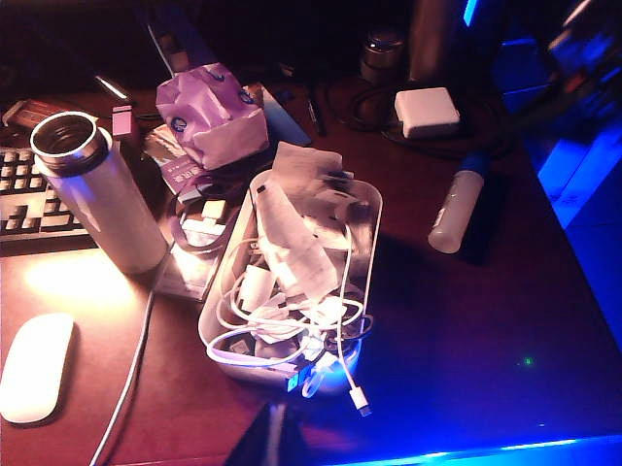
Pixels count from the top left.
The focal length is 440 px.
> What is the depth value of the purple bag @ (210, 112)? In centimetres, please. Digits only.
55.3
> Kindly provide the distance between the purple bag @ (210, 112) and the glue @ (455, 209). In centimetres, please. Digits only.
32.7
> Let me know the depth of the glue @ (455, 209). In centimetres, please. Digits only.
54.1
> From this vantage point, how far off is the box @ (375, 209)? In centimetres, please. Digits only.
48.8
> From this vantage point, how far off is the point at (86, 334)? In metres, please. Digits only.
0.489
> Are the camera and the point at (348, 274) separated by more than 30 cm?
yes
